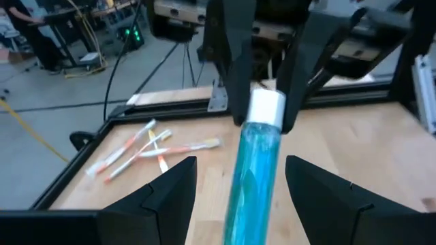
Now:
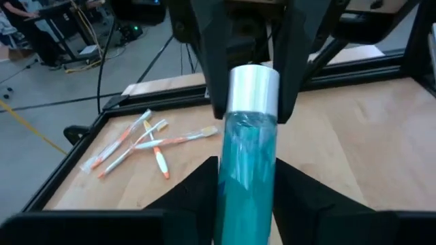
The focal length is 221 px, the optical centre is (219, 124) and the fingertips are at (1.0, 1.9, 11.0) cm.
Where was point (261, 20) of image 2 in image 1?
[269, 50]
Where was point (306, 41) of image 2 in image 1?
[305, 74]
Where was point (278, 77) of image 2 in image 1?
[284, 100]
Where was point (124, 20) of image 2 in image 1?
[157, 37]
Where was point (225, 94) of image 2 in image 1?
[245, 108]
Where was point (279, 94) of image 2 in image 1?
[284, 112]
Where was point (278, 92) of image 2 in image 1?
[283, 110]
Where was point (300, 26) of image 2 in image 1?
[301, 64]
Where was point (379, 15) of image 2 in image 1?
[360, 60]
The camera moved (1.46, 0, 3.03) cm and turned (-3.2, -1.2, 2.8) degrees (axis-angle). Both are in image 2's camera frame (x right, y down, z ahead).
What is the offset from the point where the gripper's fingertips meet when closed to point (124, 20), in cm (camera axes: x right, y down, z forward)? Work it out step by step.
Match in image 1: (157, 37)
Lens distortion: small
Corrected for the turn = (157, 37) rotated by (3.2, 1.2, -2.8) degrees = (156, 26)
Parallax in x = 156 - 124 = 32 px
Pixels from centre = 156 - 219 = -63 px
Depth = (focal length × move right - pixels from centre × move ahead) / parallax = (221 × 1.46 - (-63) × 3.03) / 32 = (322.66 - (-190.89)) / 32 = 513.55 / 32 = 16.0 cm
Right of the camera = (x - centre x) × depth / focal length = (124 - 219) × 16.0 / 221 = -6.9 cm
Down from the camera = (y - centre y) × depth / focal length = (20 - 124) × 16.0 / 221 = -7.5 cm
Offset = (right, down, depth) - fingertips = (-6.9, -7.5, 16.0) - (1.0, 1.9, 11.0) = (-7.9, -9.4, 5.0) cm
Between the fingers? no
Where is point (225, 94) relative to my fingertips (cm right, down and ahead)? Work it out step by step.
Match in image 1: (245, 108)
Lens distortion: small
Corrected for the turn = (245, 108) rotated by (3.2, 1.2, -2.8) degrees = (249, 94)
Parallax in x = 249 - 225 = 24 px
Pixels from centre = 249 - 219 = 30 px
Depth = (focal length × move right - pixels from centre × move ahead) / parallax = (221 × 1.46 - 30 × 3.03) / 24 = (322.66 - 90.9) / 24 = 231.76 / 24 = 9.7 cm
Right of the camera = (x - centre x) × depth / focal length = (225 - 219) × 9.7 / 221 = 0.3 cm
Down from the camera = (y - centre y) × depth / focal length = (94 - 124) × 9.7 / 221 = -1.3 cm
Offset = (right, down, depth) - fingertips = (0.3, -1.3, 9.7) - (1.0, 1.9, 11.0) = (-0.7, -3.2, -1.3) cm
Between the fingers? no
